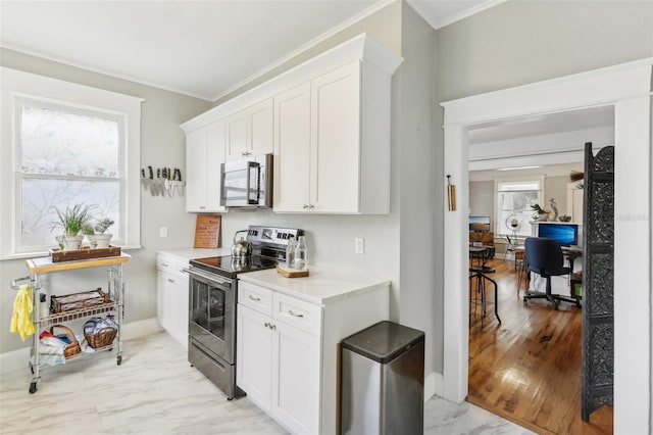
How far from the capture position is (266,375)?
2090 millimetres

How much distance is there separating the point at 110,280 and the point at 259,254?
61.9 inches

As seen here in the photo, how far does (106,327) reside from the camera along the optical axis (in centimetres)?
291

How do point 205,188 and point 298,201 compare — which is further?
point 205,188

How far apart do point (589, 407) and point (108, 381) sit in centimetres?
360

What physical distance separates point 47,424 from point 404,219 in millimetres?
2753

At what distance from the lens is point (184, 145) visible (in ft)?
12.9

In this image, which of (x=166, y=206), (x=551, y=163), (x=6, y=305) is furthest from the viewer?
(x=551, y=163)

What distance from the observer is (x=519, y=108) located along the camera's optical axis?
208 cm

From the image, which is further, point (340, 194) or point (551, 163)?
point (551, 163)

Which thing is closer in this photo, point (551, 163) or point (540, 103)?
point (540, 103)

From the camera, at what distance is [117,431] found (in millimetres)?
2068

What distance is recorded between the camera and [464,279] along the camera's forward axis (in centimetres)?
241

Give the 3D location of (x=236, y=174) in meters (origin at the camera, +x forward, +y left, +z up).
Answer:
(2.95, 0.83, 0.40)

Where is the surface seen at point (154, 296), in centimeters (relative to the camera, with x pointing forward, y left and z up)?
(369, 199, -92)

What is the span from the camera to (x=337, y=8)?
2309mm

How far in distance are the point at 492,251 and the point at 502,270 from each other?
2.32m

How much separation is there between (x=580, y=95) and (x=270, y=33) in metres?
2.23

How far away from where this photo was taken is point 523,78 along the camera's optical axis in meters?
2.09

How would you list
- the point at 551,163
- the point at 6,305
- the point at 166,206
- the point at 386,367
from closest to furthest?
the point at 386,367 < the point at 6,305 < the point at 166,206 < the point at 551,163

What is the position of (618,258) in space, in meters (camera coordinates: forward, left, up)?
(1.78, -1.63, -0.23)

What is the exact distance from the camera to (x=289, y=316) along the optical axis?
195cm

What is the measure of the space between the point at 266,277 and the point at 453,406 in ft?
5.41
